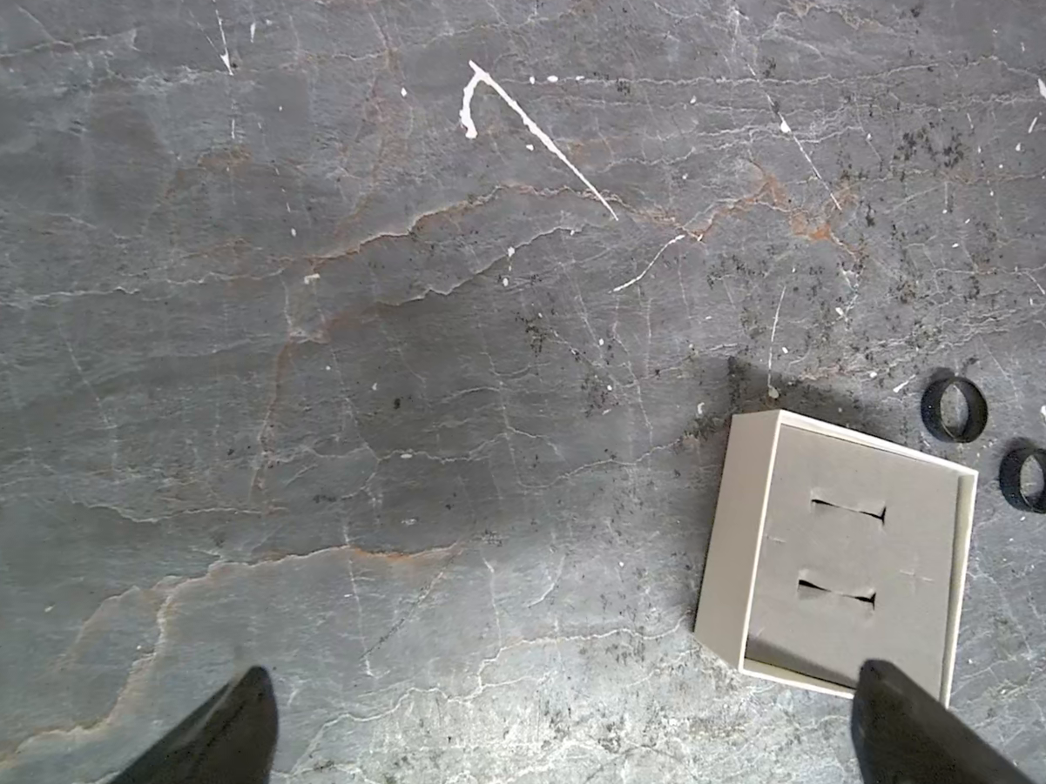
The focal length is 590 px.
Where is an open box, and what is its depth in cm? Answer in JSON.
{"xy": [837, 549], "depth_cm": 18.3}
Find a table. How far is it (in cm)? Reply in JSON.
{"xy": [185, 330], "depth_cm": 17.4}
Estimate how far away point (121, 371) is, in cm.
16.9
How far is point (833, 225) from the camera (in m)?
0.22
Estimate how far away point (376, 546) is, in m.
0.18
